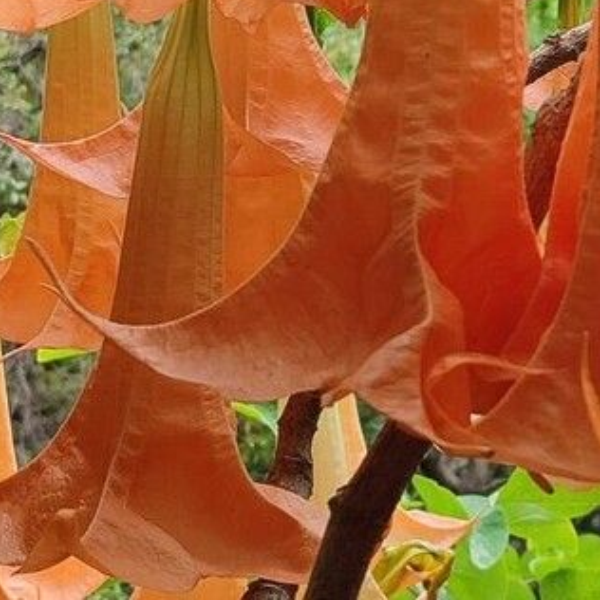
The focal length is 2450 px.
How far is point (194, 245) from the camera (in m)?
0.711
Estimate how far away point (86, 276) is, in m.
0.847
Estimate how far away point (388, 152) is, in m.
0.626
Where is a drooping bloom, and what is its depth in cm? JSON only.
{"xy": [137, 416], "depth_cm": 68.5}
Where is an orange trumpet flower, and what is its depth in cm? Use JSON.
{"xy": [61, 204], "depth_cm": 86.3}
